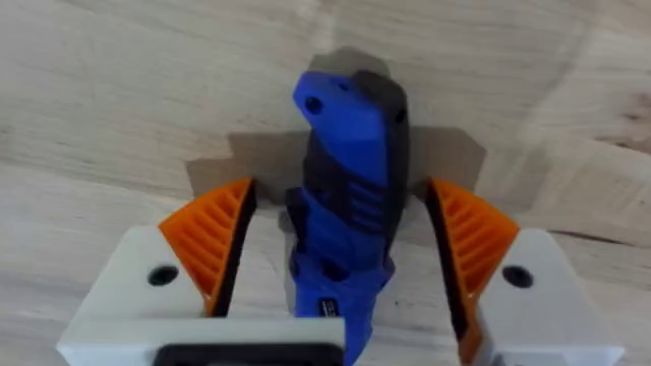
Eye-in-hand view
[request] What's the z-distance of the spot at (234, 135) from the camera? In cm, please.
[reply] About 18.7 cm
[request] What's the z-distance of the spot at (141, 204) from the camera? In cm, please.
[reply] About 21.2 cm
[request] What's the z-distance of the spot at (22, 333) from the camera? In cm, please.
[reply] About 28.4 cm
[request] What's the z-distance of the spot at (175, 333) from the camera? In cm, please.
[reply] About 12.0 cm
